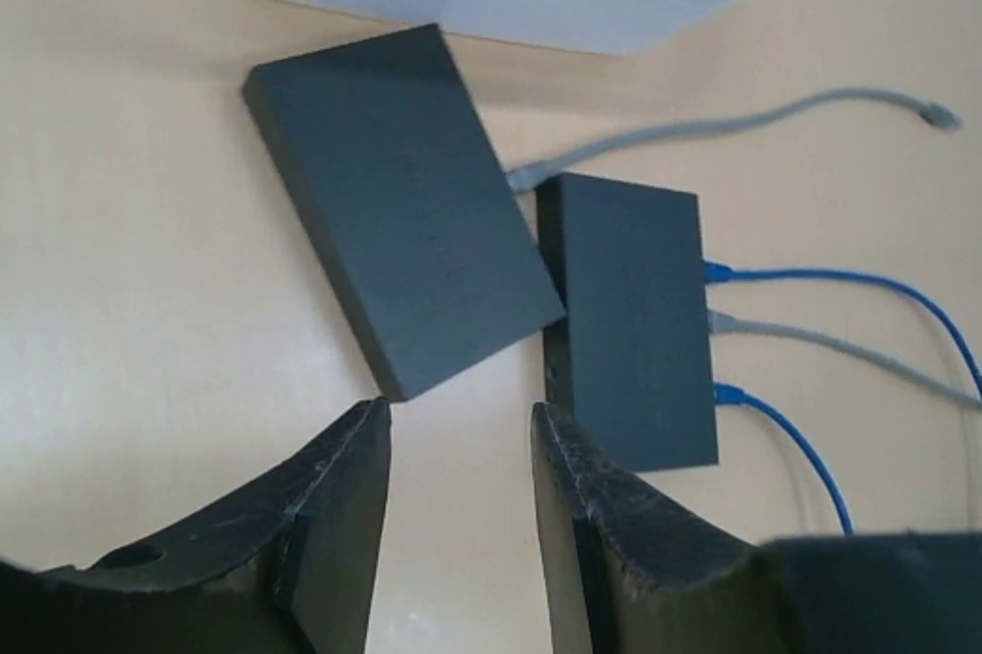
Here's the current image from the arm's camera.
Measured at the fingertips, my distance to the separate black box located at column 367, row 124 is 22.1 cm.
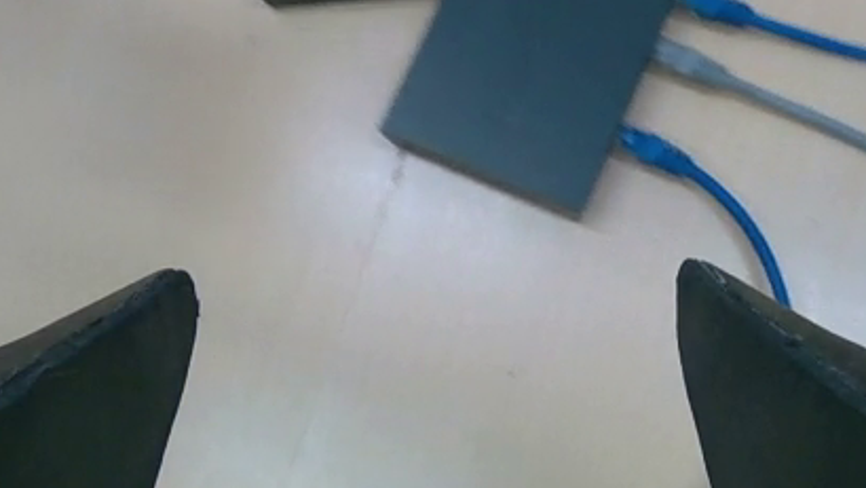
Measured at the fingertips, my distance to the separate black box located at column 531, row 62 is 24.2 cm.
